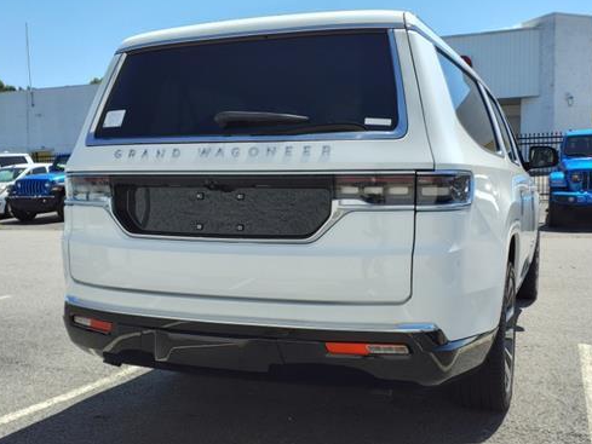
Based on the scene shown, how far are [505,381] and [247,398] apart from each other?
1530 millimetres

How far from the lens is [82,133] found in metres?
3.24

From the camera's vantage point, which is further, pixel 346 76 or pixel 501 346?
pixel 501 346

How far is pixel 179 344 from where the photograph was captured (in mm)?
2814

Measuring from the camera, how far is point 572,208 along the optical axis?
1230 centimetres

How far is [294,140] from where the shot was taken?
2642 millimetres

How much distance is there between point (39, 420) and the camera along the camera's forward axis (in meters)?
3.76

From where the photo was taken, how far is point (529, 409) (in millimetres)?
3633

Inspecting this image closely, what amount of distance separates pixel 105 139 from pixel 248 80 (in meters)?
0.76

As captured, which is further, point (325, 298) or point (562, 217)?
point (562, 217)

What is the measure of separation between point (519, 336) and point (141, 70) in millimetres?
3679

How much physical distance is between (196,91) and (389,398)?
2.15 meters

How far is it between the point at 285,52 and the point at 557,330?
3713 millimetres

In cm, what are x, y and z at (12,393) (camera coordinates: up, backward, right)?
(-113, -424, -185)

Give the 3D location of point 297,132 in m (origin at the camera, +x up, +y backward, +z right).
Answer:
(0.37, -2.67, 0.01)

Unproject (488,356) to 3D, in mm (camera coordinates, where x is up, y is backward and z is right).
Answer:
(-692, -3264, 991)

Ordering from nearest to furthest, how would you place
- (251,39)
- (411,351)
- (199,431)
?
(411,351)
(251,39)
(199,431)

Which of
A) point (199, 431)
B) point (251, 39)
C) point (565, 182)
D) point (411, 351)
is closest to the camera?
point (411, 351)

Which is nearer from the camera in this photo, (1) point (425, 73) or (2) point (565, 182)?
(1) point (425, 73)

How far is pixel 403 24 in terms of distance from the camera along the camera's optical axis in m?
2.73

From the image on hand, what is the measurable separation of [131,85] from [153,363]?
4.42 feet

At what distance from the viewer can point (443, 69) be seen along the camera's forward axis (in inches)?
118

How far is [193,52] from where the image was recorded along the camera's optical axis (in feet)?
10.2
